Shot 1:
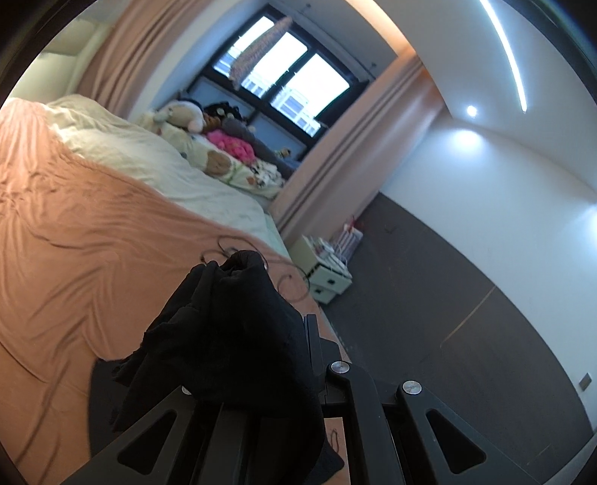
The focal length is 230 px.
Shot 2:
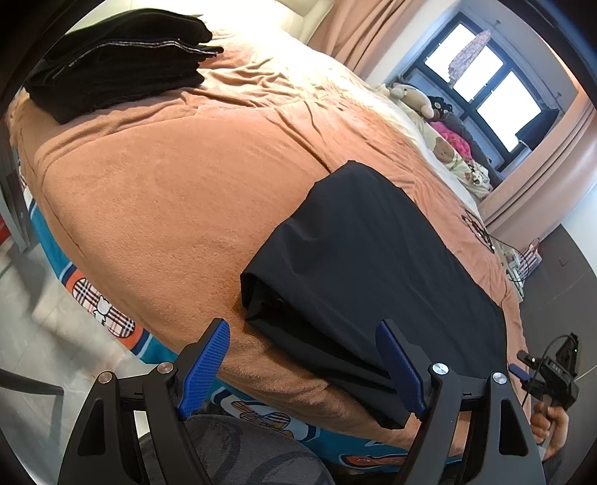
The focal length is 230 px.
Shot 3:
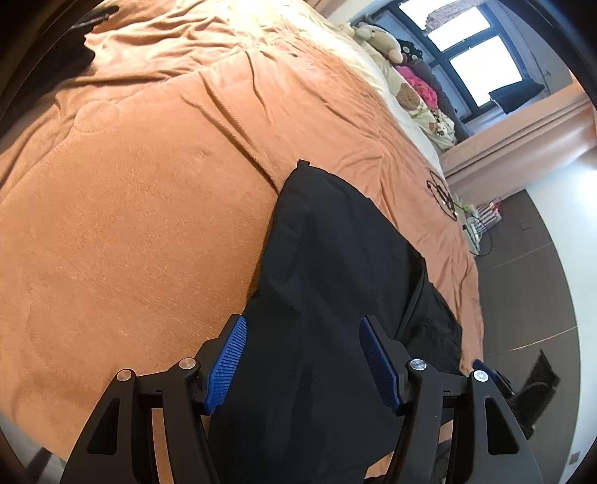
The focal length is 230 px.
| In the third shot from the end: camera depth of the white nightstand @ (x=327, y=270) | 1.7 m |
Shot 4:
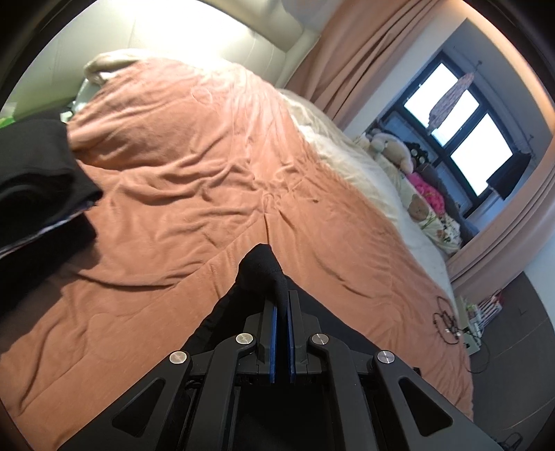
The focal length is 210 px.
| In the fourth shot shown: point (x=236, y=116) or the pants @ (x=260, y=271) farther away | point (x=236, y=116) |
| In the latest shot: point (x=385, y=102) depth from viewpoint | 1.1 m |
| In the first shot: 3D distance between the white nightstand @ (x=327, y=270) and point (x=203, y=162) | 1.2 m |
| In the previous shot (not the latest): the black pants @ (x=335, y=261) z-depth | 0.2 m |
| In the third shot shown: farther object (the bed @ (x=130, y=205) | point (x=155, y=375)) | the bed @ (x=130, y=205) |
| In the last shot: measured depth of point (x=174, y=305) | 0.2 m |
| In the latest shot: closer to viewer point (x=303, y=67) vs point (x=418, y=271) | point (x=418, y=271) |
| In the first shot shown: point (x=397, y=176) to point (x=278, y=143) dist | 1.3 m |
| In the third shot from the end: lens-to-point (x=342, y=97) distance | 0.7 m |
